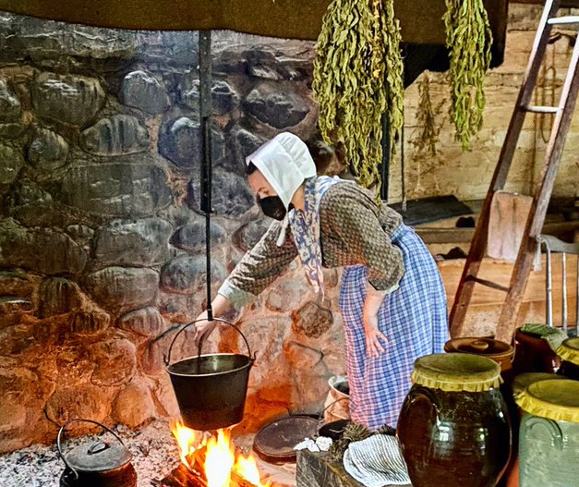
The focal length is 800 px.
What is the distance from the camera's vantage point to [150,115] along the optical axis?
3830mm

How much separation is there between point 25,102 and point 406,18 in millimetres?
1801

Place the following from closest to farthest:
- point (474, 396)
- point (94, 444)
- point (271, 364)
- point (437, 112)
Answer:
point (474, 396)
point (94, 444)
point (271, 364)
point (437, 112)

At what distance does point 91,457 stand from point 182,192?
4.92ft

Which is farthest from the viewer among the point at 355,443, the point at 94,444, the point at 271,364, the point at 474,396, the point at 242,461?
the point at 271,364

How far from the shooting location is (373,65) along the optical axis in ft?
6.61

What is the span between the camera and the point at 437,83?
537 cm

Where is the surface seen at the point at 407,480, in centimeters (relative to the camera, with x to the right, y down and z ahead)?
(27, 54, 182)

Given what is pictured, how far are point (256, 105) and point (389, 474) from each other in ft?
8.03

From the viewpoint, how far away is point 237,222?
4.02 meters

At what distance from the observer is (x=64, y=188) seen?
3.73 metres

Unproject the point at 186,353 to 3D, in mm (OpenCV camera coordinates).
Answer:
(-519, 560, 4114)

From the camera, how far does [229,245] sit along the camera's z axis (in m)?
4.03

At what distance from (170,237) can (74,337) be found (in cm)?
65

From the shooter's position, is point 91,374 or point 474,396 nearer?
point 474,396

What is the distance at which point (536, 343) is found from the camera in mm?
1962

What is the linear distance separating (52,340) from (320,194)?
162 cm

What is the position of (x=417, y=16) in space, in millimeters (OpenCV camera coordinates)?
(456, -806, 2802)

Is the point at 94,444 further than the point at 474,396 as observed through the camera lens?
Yes

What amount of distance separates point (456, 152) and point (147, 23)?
137 inches

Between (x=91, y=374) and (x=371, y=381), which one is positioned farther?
(x=91, y=374)

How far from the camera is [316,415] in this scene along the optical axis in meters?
4.28

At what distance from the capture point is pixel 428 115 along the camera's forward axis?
5295mm
